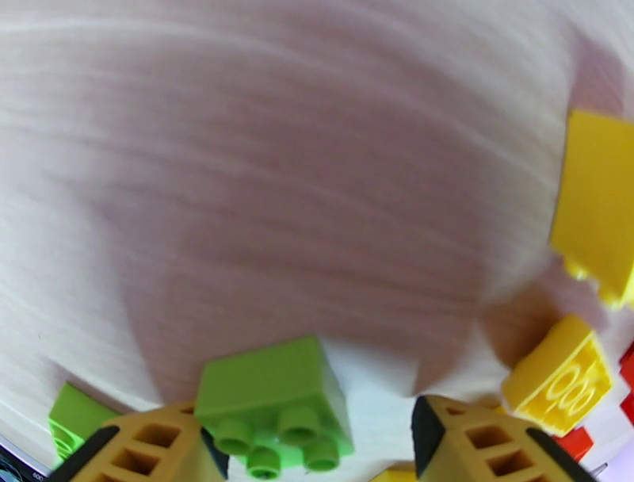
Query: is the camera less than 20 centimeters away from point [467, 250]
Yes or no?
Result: Yes
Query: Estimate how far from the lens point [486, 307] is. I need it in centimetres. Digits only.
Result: 8.2
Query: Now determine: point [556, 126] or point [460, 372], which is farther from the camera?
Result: point [460, 372]
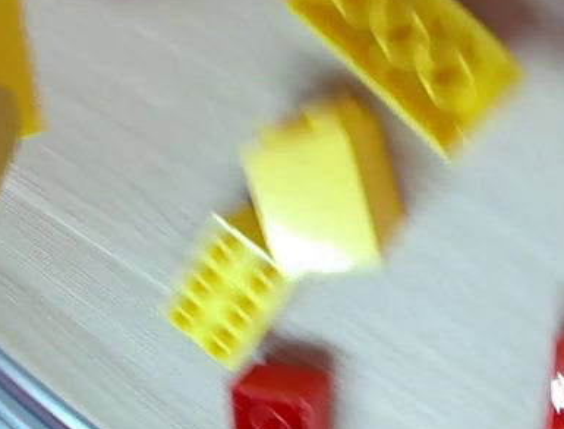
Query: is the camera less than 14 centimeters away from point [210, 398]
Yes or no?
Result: No
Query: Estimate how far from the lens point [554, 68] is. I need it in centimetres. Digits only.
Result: 15.9
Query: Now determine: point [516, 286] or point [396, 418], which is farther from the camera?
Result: point [396, 418]
